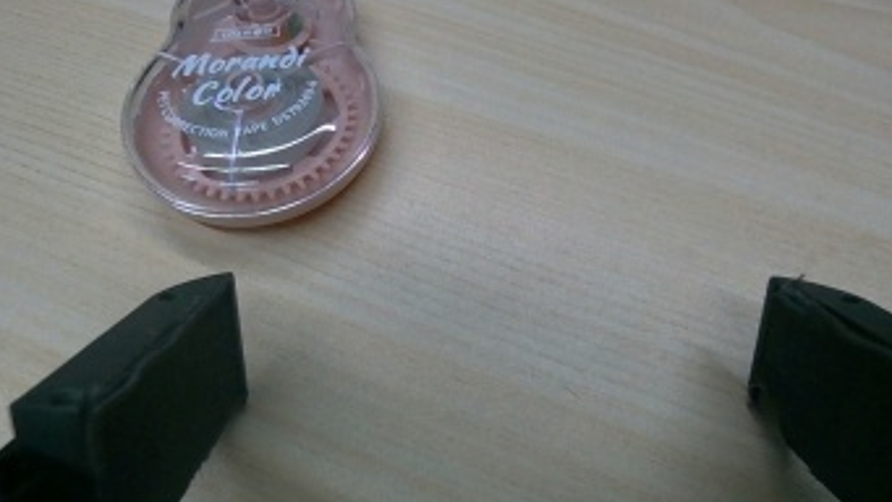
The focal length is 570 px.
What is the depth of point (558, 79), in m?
0.134
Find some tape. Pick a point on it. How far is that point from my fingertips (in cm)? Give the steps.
Where the fingertips would meet: at (491, 294), depth: about 11.2 cm
Tape: at (249, 111), depth: about 10.8 cm
Forward = object depth - fingertip depth = 10.8 - 11.2 = -0.4 cm
Right of the fingertips: about -4.6 cm
Down from the fingertips: about -3.5 cm
Total distance = sqrt(forward^2 + right^2 + down^2) = sqrt((-0.4)^2 + (-4.6)^2 + (-3.5)^2) = 5.8 cm
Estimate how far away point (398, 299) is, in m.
0.108
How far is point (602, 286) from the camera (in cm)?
11.0
